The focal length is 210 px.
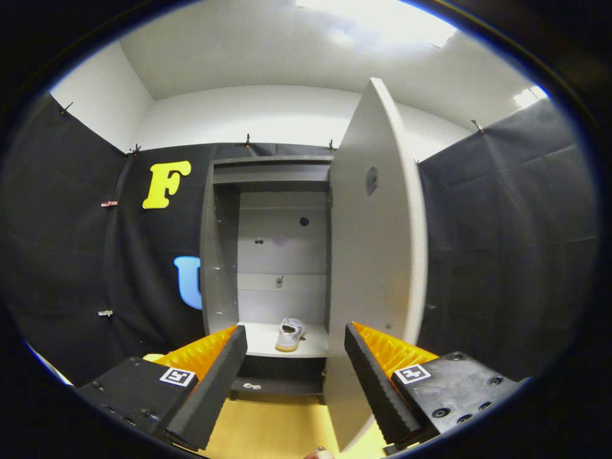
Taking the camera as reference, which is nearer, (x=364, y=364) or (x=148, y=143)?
(x=364, y=364)

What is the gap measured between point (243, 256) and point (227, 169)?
404 millimetres

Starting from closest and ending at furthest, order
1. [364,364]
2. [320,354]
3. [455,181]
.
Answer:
[364,364] < [320,354] < [455,181]

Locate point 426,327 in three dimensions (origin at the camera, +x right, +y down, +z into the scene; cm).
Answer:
(64.1, 57.8, 84.9)

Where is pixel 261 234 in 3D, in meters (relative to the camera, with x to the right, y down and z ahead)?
(-0.177, 0.024, 0.810)

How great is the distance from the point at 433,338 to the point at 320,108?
172.9 cm

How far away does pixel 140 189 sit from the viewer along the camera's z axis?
2.698 feet

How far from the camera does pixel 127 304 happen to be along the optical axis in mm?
686

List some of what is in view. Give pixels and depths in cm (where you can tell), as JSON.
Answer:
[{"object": "shoe cabinet", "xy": [219, 254], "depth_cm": 59.3}, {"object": "cabinet door", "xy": [376, 254]}, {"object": "single pale shoe", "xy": [291, 334]}]

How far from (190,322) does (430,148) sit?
6.337 ft

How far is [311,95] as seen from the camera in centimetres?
122.9

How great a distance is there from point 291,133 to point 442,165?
88.7 centimetres

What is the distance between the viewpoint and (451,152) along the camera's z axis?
0.860 m

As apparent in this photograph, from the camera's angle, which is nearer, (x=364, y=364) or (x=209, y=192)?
(x=364, y=364)

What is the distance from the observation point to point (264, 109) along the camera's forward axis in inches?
44.35

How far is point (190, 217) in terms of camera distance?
0.864 m

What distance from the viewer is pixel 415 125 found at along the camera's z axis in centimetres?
128.4

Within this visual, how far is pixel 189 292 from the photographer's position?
31.10 inches
